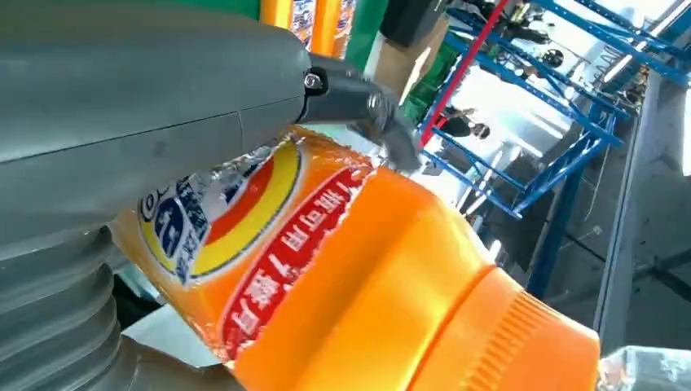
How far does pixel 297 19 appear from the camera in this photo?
474mm

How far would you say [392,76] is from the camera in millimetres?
1040

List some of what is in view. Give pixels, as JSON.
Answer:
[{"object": "bottle", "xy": [367, 277]}]
